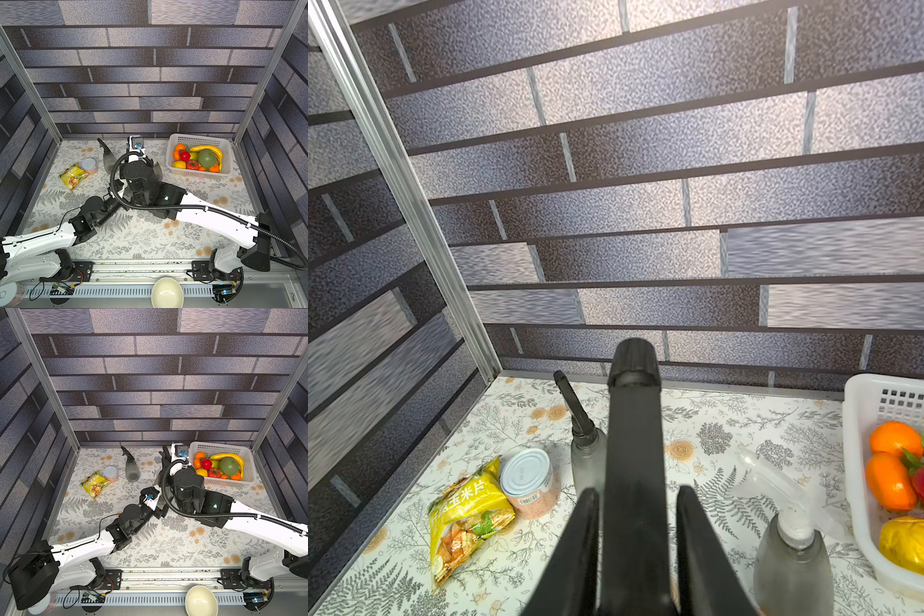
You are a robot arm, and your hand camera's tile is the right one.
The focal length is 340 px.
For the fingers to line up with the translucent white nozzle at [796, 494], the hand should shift five inches right.
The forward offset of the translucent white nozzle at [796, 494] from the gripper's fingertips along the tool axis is five inches.
